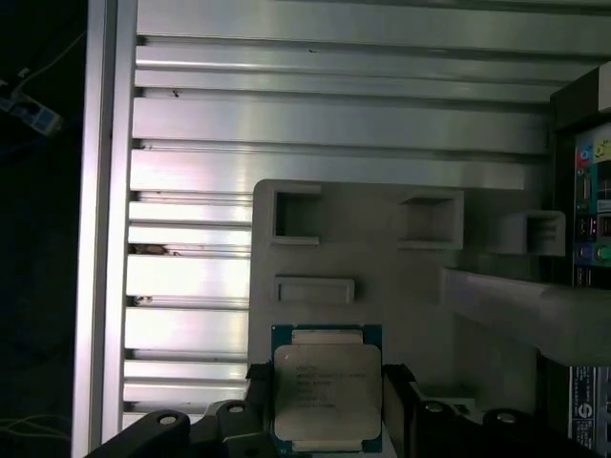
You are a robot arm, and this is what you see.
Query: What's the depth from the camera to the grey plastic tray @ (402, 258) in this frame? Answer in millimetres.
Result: 281 mm
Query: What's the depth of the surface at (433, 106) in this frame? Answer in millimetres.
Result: 291 mm
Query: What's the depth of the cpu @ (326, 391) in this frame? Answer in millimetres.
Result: 145 mm
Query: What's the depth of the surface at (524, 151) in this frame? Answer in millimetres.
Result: 291 mm
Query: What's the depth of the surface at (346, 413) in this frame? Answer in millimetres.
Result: 144 mm
